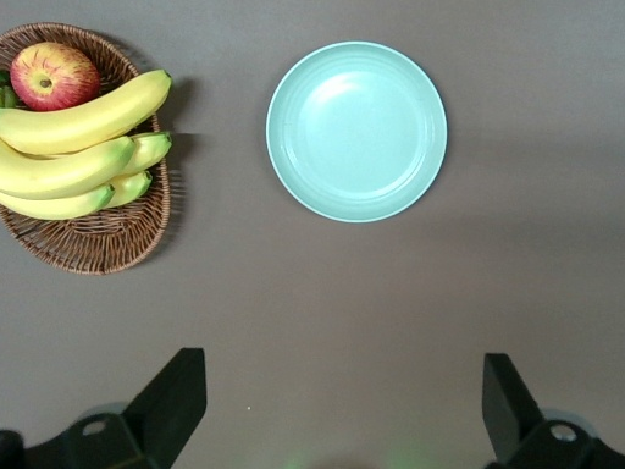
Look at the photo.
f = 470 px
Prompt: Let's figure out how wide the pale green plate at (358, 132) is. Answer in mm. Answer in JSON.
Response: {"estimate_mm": 199}

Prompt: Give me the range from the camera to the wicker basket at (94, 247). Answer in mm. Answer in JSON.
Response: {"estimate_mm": 564}

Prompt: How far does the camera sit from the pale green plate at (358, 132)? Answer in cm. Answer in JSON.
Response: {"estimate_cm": 54.1}

